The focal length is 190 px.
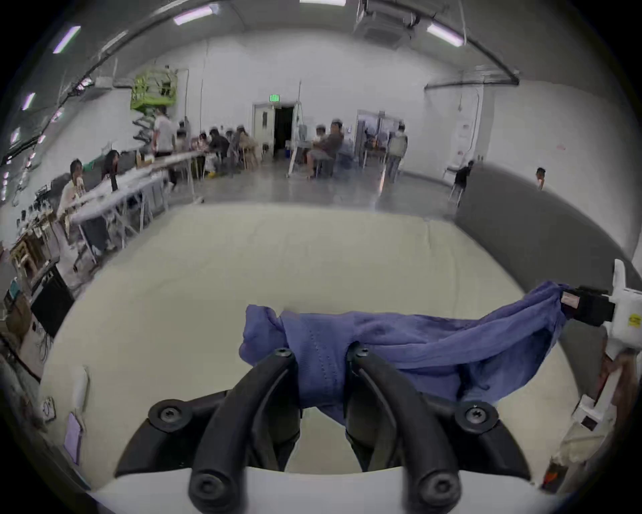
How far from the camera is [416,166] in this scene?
6.173 meters

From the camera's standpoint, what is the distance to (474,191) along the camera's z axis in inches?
35.47

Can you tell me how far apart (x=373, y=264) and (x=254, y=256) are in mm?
413

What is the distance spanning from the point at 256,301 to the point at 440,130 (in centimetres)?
834.3

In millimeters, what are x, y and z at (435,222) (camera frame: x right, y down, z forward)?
(746, -230, 1094)

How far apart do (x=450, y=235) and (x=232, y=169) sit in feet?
14.665

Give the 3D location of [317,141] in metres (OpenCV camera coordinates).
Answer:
(-0.078, -2.317, 3.342)

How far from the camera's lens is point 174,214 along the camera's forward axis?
884 millimetres

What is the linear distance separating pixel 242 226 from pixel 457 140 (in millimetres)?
8403

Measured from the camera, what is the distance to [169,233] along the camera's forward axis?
28.02 inches

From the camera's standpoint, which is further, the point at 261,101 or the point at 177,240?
the point at 261,101

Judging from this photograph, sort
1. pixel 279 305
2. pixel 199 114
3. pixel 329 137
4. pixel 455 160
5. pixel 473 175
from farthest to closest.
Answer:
pixel 455 160 > pixel 199 114 > pixel 329 137 > pixel 473 175 > pixel 279 305

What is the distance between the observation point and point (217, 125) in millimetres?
4779

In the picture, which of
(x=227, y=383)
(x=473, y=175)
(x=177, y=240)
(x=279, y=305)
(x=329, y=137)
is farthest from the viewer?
(x=329, y=137)

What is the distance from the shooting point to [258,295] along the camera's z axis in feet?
1.600

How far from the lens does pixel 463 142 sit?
492.7 centimetres

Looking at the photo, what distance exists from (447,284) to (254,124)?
6836mm

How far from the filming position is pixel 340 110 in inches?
196.66

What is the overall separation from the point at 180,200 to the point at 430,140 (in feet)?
25.956

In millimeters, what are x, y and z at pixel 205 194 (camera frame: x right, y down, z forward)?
(-1923, -1051, 2664)

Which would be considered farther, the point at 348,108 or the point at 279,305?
the point at 348,108

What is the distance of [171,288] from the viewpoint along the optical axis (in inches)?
17.99

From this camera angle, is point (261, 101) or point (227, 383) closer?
point (227, 383)
